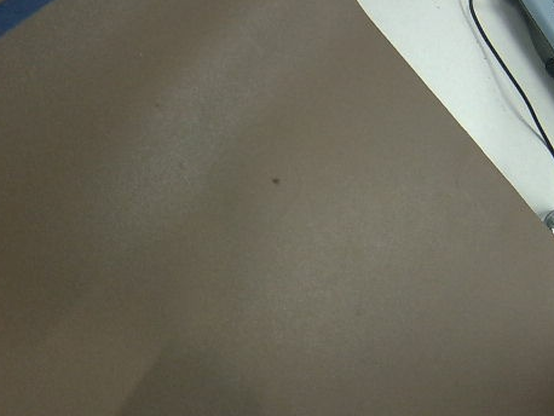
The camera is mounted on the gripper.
(1) How far is the point at (92, 296) from where the picture was taken?
Solution: 20 cm
(2) From the camera, how far is the point at (52, 179)?
Solution: 20 cm
(3) For the point at (430, 220) and the point at (134, 191), which is farther from the camera?
Solution: the point at (430, 220)
(4) Check whether the point at (371, 23) lies at a greater depth than the point at (261, 80).
Solution: yes
(5) For the log: distance between the point at (430, 220) and the point at (122, 166)?
Solution: 16 cm
(6) Where along the depth axis is the point at (122, 166), counting from the camera?
Solution: 22 cm
(7) Taking depth into account, what's the distance between the point at (371, 23) and the point at (92, 296)?
Solution: 20 cm
(8) How far does the point at (134, 191) sit from the point at (261, 80)?
Solution: 8 cm
